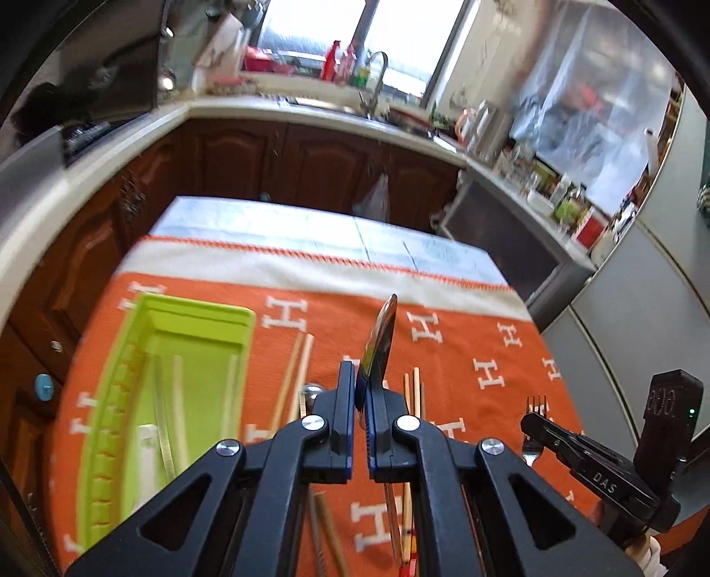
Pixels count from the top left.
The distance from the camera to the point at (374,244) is 0.449 metres.
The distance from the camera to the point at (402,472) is 0.063 metres.
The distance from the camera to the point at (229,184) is 0.834 metres.
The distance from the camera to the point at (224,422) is 0.191 metres.
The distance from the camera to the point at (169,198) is 0.657 metres.
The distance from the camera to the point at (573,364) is 0.558 metres.
